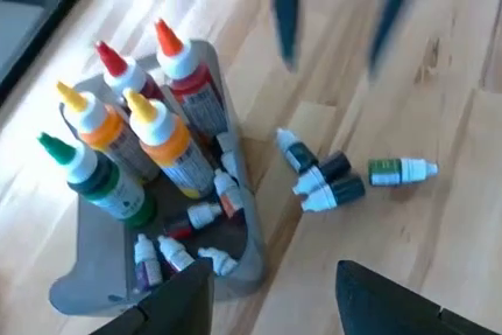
(1) how far do the fingers have to go forward to get to the grey translucent bin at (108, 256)
a. 20 centimeters b. 9 centimeters c. 43 centimeters d. 4 centimeters
Solution: a. 20 centimeters
(2) Side offset from my fingertips to the grey translucent bin?
a. right by 13 centimeters b. left by 13 centimeters
Solution: b. left by 13 centimeters
(3) What vertical offset, in the gripper frame, lies between the white cap at (178, 65) and the gripper's approach axis?
a. down by 6 centimeters b. up by 6 centimeters
Solution: b. up by 6 centimeters
(4) The white cap at (178, 65) sideways from the fingers: how far?
a. left by 6 centimeters b. right by 6 centimeters
Solution: a. left by 6 centimeters
(5) How far should the end effector advance along its axis to be level with the white cap at (178, 65)?
a. 51 centimeters b. 18 centimeters c. 31 centimeters d. 11 centimeters
Solution: b. 18 centimeters
(6) what's the side-to-side gap from the fingers to the tiny dark-labelled food coloring bottle at (333, 167)
a. right by 6 centimeters b. left by 6 centimeters
Solution: a. right by 6 centimeters
